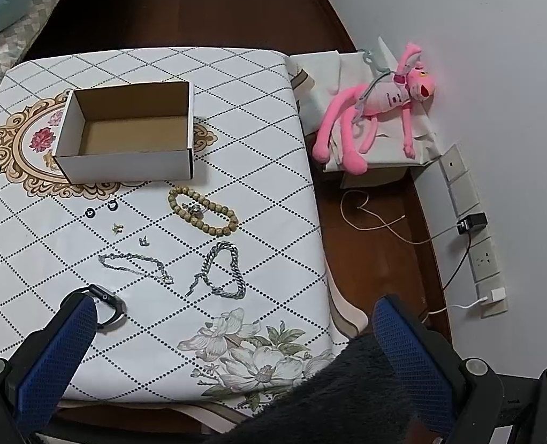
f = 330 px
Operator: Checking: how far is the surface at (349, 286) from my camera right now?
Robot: 34.9 inches
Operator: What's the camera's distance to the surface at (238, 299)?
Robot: 15.0 inches
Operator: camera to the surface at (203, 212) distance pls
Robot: 16.4 inches
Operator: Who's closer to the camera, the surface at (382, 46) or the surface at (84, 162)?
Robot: The surface at (84, 162)
